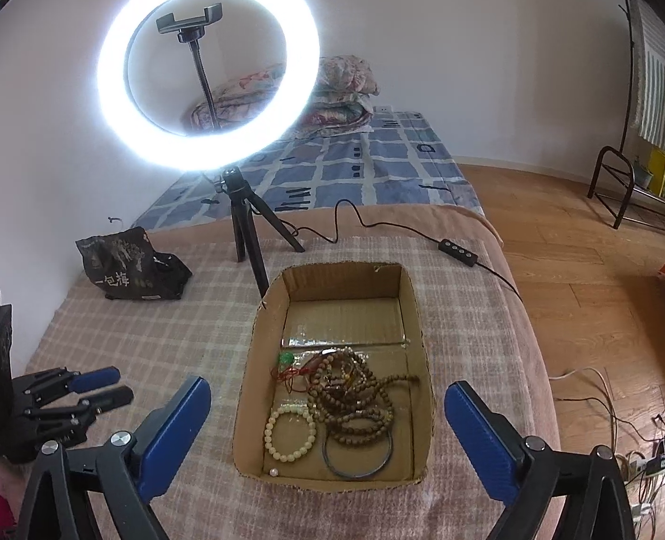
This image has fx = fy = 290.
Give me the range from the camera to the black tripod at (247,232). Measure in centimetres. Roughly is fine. 39
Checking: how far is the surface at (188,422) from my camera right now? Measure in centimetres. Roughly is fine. 8
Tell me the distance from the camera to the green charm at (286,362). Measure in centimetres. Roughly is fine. 34
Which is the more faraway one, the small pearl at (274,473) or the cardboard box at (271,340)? cardboard box
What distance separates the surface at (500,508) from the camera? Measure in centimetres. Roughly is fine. 17
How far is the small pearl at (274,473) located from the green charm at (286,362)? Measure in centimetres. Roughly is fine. 14
